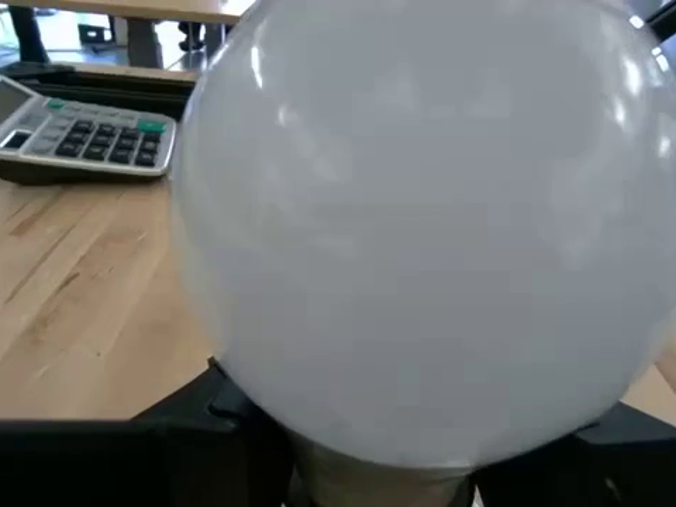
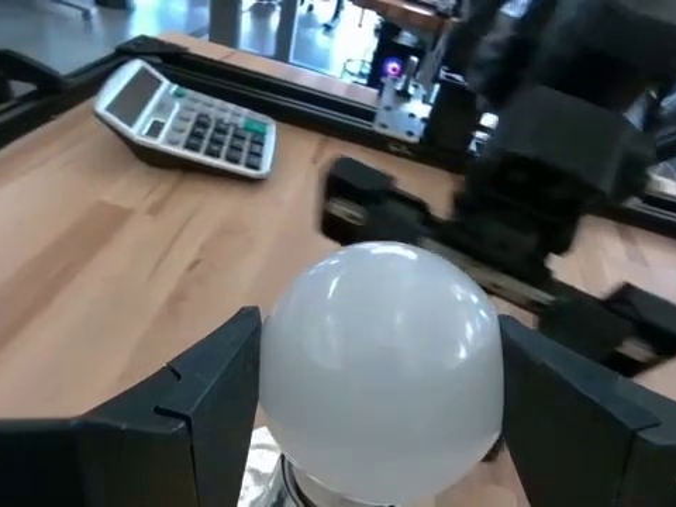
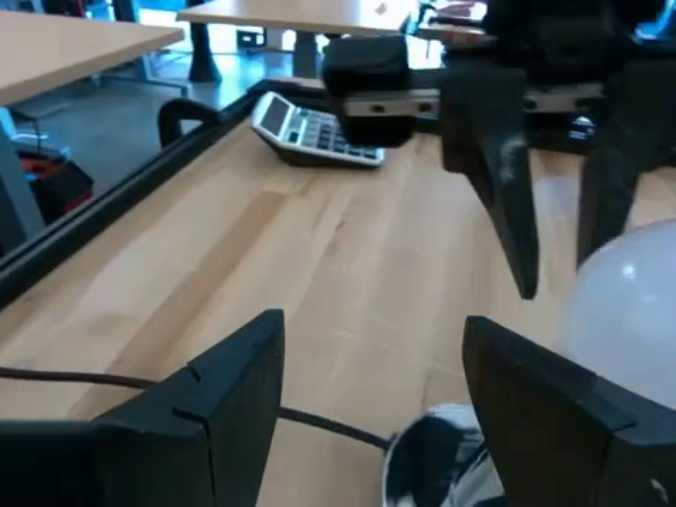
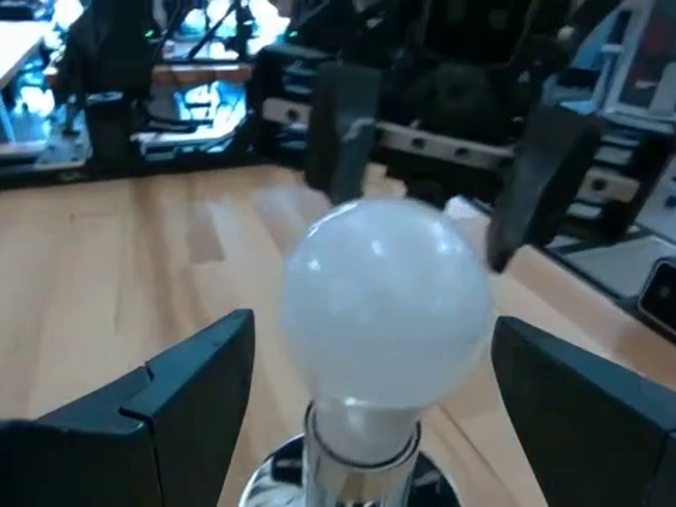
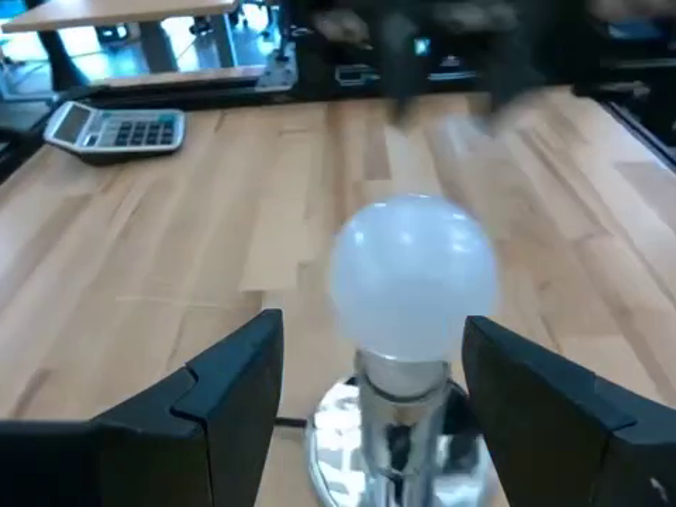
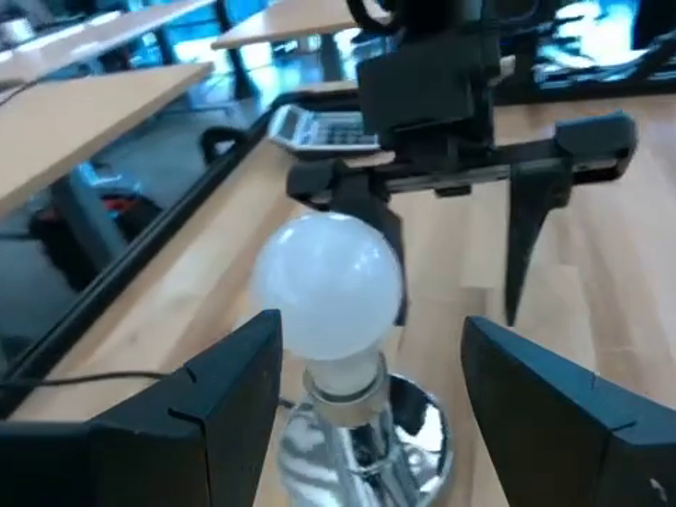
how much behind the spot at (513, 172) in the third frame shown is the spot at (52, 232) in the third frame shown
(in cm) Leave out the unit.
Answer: 18
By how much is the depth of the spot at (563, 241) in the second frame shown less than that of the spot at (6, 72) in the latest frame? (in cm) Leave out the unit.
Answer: 201
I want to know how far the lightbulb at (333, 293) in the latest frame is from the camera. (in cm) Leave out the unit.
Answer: 14
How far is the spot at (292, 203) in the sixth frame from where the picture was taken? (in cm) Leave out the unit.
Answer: 52
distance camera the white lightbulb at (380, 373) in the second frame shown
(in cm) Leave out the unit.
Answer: 10
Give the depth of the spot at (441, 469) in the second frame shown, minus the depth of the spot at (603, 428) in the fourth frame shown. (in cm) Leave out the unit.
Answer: 3
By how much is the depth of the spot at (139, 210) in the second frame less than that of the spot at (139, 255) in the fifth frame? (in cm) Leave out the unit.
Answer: 8
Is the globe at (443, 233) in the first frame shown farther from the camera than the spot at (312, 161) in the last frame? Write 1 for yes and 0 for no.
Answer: 0
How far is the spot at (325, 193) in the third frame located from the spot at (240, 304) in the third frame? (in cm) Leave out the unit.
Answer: 17
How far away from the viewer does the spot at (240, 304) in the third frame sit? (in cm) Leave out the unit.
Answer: 31
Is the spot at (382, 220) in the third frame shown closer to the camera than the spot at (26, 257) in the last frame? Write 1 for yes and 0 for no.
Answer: 1
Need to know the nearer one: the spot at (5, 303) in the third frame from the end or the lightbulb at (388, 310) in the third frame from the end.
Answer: lightbulb at (388, 310) in the third frame from the end
